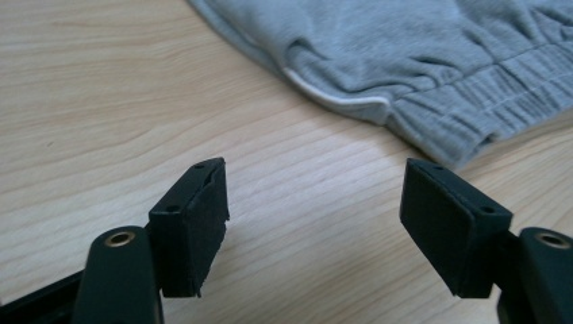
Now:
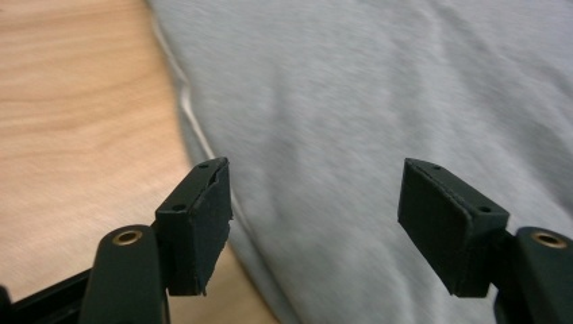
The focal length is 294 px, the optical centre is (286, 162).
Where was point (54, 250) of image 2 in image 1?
[142, 127]
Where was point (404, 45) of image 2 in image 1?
out of view
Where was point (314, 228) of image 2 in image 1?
[363, 124]
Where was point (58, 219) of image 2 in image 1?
[144, 106]
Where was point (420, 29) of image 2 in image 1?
out of view
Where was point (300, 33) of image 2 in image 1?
out of view
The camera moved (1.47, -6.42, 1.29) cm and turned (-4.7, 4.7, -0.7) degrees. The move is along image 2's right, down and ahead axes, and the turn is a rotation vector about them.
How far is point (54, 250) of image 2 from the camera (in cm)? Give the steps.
In image 1: (142, 127)
Lens distortion: small
Without the rotation = (142, 127) rotated by (4.7, -4.7, 0.7) degrees = (109, 98)
Parallax in y = 98 - 250 = -152 px
Pixels from centre = 98 - 162 = -64 px
Depth = (focal length × move down - pixels from centre × move ahead) / parallax = (294 × (-6.42) - (-64) × 1.29) / (-152) = (-1887.48 - (-82.56)) / (-152) = -1804.92 / (-152) = 11.9 cm
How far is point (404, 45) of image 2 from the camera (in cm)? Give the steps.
In image 1: out of view, so can't triangulate
Depth ≈ 22.1 cm
